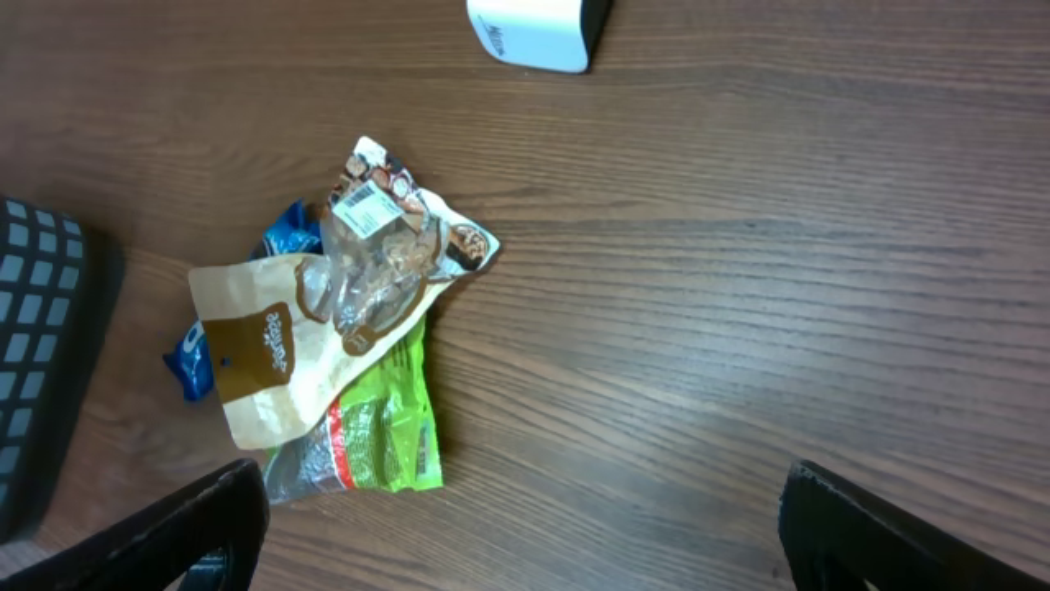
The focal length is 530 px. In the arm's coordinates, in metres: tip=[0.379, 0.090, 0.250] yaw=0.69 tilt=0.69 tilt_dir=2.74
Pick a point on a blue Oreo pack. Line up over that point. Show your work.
Blue Oreo pack: at (292, 235)
Spot straight below the gripper: (667, 415)
Offset right in the image ~ -0.289 m
Offset up in the image ~ 0.136 m
Image right, in the arm's axes = (cos(yaw), sin(yaw)) = (cos(0.69), sin(0.69)) = (0.771, 0.637)
Image up, in the arm's axes = (-sin(yaw), cos(yaw)) = (-0.637, 0.771)
Move = offset right * image right + offset up * image up = -0.289 * (0.771, 0.637) + 0.136 * (-0.637, 0.771) = (-0.309, -0.079) m
Target = tip + move = (0.379, 0.090) + (-0.309, -0.079) = (0.070, 0.011) m
Distance to move = sqrt((-0.309)**2 + (-0.079)**2) = 0.319 m
Already lined up (within 0.02 m)? 0.319 >= 0.02, so no
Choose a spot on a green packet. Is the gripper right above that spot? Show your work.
Green packet: at (369, 445)
Spot straight below the gripper: (667, 415)
Offset right in the image ~ -0.201 m
Offset up in the image ~ -0.025 m
Image right, in the arm's axes = (cos(yaw), sin(yaw)) = (cos(0.69), sin(0.69)) = (0.771, 0.637)
Image up, in the arm's axes = (-sin(yaw), cos(yaw)) = (-0.637, 0.771)
Move = offset right * image right + offset up * image up = -0.201 * (0.771, 0.637) + (-0.025) * (-0.637, 0.771) = (-0.139, -0.147) m
Target = tip + move = (0.379, 0.090) + (-0.139, -0.147) = (0.240, -0.057) m
Distance to move = sqrt((-0.139)**2 + (-0.147)**2) = 0.202 m
Lined up (within 0.02 m)? 0.202 >= 0.02, so no
